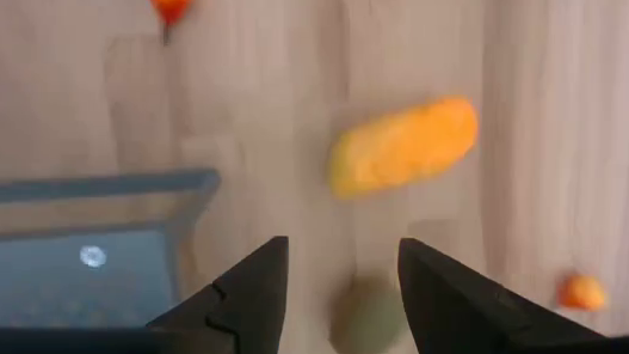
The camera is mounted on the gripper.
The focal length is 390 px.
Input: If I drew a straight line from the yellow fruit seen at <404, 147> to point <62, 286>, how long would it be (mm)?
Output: 215 millimeters
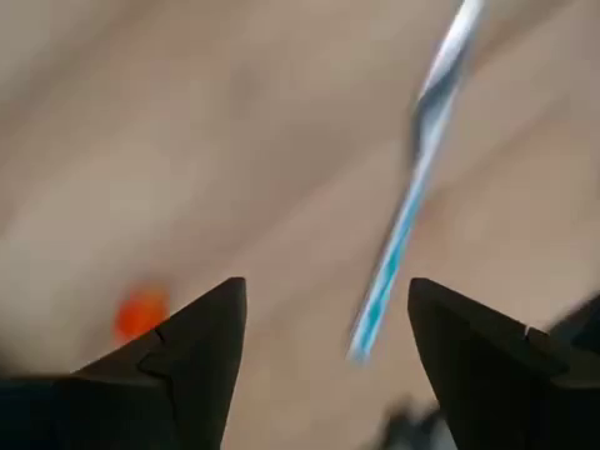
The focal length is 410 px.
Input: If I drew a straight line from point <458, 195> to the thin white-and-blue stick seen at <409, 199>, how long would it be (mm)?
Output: 35 millimeters
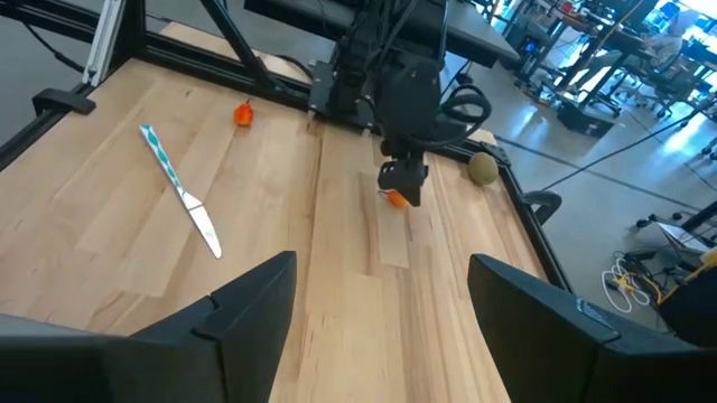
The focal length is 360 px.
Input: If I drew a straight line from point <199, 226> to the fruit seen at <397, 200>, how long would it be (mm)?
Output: 288 millimeters
